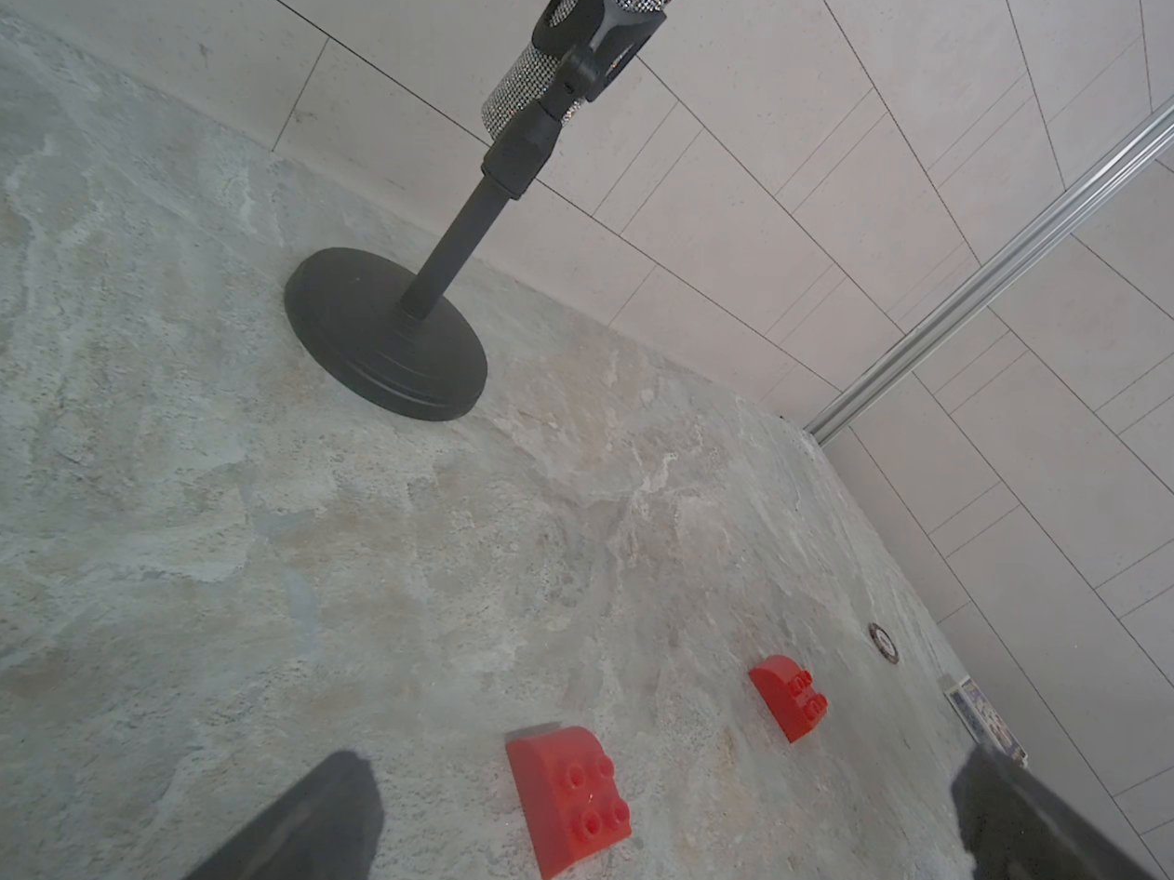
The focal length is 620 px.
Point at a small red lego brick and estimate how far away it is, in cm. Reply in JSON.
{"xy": [564, 773], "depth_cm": 23.0}
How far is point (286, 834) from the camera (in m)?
0.07
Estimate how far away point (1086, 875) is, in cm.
6.7
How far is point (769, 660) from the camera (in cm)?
39.2
